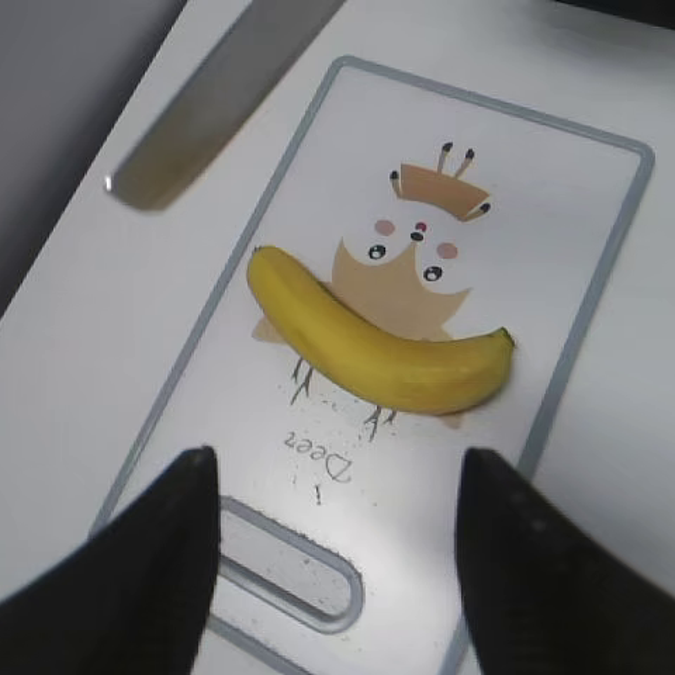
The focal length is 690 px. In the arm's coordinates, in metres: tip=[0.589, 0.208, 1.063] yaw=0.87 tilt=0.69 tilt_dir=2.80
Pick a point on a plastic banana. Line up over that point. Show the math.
Plastic banana: at (409, 376)
Where the gripper would land: (467, 515)
Error right in the picture: about -0.023 m
Error up in the picture: about 0.069 m
Picture right, in the arm's axes = (cos(yaw), sin(yaw)) = (cos(0.87), sin(0.87)) = (0.645, 0.764)
Picture up, in the arm's axes = (-sin(yaw), cos(yaw)) = (-0.764, 0.645)
Move = error right * picture right + error up * picture up = -0.023 * (0.645, 0.764) + 0.069 * (-0.764, 0.645) = (-0.068, 0.027) m
Goal = tip + move = (0.589, 0.208) + (-0.068, 0.027) = (0.521, 0.235) m
Distance to move = sqrt((-0.068)^2 + 0.027^2) = 0.073 m
Lined up before the move (within 0.02 m)? 0.073 >= 0.02, so no
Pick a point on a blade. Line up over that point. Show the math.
Blade: at (141, 179)
Where the gripper would land: (467, 515)
Error right in the picture: about -0.210 m
Error up in the picture: about 0.219 m
Picture right, in the arm's axes = (cos(yaw), sin(yaw)) = (cos(0.87), sin(0.87)) = (0.645, 0.764)
Picture up, in the arm's axes = (-sin(yaw), cos(yaw)) = (-0.764, 0.645)
Move = error right * picture right + error up * picture up = -0.210 * (0.645, 0.764) + 0.219 * (-0.764, 0.645) = (-0.303, -0.019) m
Goal = tip + move = (0.589, 0.208) + (-0.303, -0.019) = (0.286, 0.189) m
Distance to move = sqrt((-0.303)^2 + (-0.019)^2) = 0.304 m
Lined up before the move (within 0.02 m)? 0.304 >= 0.02, so no
